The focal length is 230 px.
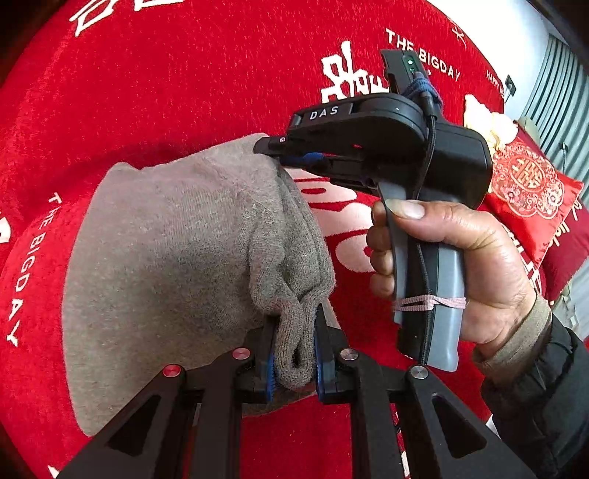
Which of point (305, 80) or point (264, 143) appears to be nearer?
point (264, 143)

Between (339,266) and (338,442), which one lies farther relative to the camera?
(339,266)

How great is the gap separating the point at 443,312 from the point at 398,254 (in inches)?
1.75

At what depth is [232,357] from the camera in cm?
7.6

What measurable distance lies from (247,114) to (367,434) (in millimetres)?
337

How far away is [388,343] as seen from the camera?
178 millimetres

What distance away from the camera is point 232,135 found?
276 millimetres

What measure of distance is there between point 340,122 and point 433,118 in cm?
5.2

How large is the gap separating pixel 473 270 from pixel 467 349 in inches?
6.35

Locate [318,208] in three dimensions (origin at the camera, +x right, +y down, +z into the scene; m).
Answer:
(0.030, -0.057, 0.299)

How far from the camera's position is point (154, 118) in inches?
8.42

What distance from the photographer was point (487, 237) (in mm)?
93

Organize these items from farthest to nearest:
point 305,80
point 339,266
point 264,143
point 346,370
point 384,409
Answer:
point 305,80 > point 339,266 > point 264,143 > point 346,370 > point 384,409

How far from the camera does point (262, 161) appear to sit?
17.2 centimetres

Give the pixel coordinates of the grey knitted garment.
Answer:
(165, 266)

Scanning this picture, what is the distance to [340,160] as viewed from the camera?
18.5 centimetres

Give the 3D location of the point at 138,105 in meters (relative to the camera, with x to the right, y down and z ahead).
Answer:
(-0.204, -0.188, 0.194)

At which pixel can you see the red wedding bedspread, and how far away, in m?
(184, 92), 0.214 m

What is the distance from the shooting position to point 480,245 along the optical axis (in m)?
0.096
